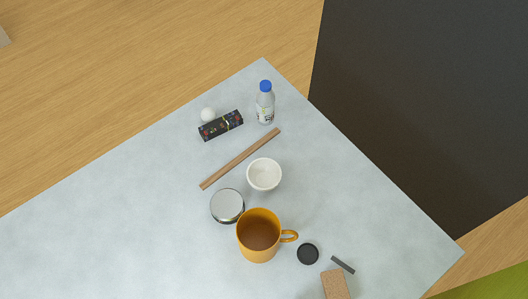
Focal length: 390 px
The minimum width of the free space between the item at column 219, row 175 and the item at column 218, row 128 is 7.0 cm.
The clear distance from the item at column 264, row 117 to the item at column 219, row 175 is 1.9 cm.
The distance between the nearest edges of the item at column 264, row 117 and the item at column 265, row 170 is 11.9 cm.
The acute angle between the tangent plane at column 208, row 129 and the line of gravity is 90°.
